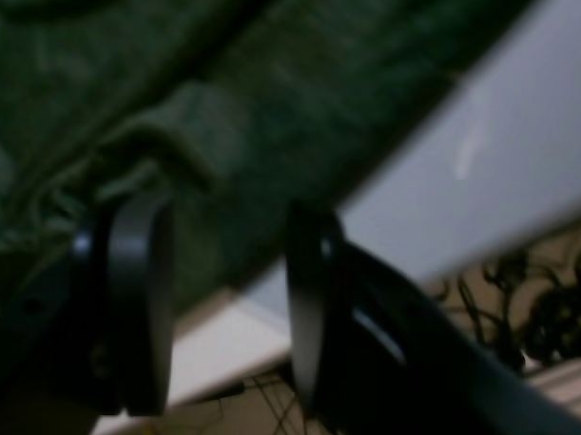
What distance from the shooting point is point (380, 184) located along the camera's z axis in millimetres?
162

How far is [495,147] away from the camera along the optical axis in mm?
146

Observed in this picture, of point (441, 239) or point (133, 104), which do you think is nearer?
point (441, 239)

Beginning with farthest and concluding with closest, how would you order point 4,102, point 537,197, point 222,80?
1. point 4,102
2. point 222,80
3. point 537,197

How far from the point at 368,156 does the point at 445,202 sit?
0.028 m

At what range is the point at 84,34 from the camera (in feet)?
0.844

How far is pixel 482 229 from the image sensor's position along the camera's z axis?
5.70 inches

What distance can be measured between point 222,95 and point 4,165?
17.2 cm

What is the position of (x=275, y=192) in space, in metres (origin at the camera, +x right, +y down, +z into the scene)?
(-0.006, -0.008, 0.181)

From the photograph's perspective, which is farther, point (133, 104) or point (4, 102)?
point (4, 102)

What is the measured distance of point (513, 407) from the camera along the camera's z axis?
61 millimetres

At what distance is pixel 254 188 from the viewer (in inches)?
7.30

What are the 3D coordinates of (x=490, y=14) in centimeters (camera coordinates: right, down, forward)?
(5.2, -5.4, 15.0)

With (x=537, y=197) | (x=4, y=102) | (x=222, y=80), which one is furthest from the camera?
(x=4, y=102)

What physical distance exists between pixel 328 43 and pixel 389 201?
5.6 centimetres

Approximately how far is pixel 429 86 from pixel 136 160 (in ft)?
0.392

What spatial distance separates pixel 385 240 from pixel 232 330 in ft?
0.223

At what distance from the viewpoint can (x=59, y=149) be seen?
0.245 meters

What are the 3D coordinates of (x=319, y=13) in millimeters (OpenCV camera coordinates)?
(9, -66, 175)

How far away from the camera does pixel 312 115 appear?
0.577ft

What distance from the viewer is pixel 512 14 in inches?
5.82

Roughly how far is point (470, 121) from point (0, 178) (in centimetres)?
25.7
